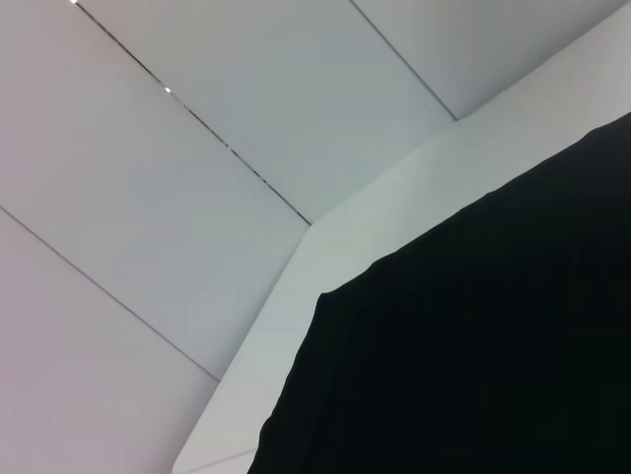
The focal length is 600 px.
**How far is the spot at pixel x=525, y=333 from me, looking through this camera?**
Around 46.2 cm.

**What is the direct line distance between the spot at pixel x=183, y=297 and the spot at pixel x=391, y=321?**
Approximately 50.3 cm.

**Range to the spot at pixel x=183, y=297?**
103.9 cm from the camera.

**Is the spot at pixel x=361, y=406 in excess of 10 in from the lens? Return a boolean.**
True

